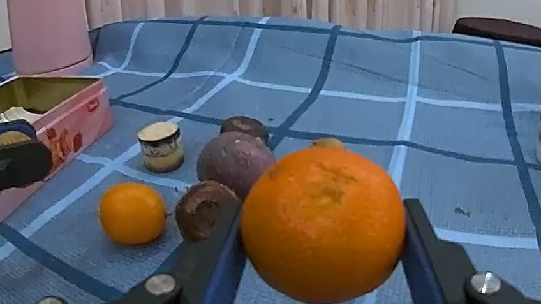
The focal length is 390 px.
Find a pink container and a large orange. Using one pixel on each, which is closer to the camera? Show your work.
Pink container: at (46, 4), depth ≈ 44.6 cm
Large orange: at (323, 222), depth ≈ 9.1 cm
Depths: 9.1 < 44.6
Closer to the camera: large orange
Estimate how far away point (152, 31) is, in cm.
55.0
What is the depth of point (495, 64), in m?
0.413
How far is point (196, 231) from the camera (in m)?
0.189
